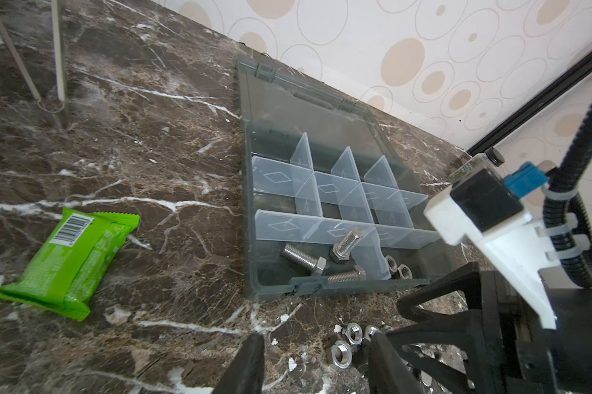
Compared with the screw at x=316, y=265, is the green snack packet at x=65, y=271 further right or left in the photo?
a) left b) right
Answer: a
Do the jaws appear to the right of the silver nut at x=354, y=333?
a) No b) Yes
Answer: a
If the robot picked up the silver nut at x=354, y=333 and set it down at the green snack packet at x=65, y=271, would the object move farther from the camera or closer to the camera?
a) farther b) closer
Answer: b
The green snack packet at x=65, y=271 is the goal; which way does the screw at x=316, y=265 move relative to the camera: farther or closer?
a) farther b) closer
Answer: b
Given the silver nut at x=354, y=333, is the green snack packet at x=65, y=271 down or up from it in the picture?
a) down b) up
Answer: b
